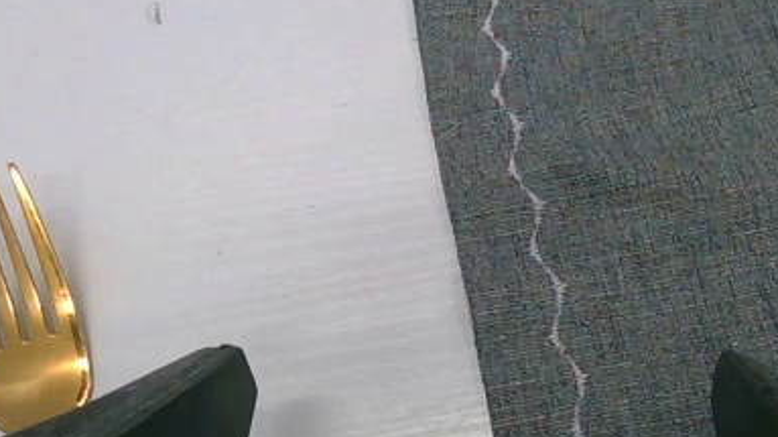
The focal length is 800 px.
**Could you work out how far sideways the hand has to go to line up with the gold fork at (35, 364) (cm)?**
left: 9.9

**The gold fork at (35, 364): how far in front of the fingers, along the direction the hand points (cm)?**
1.2

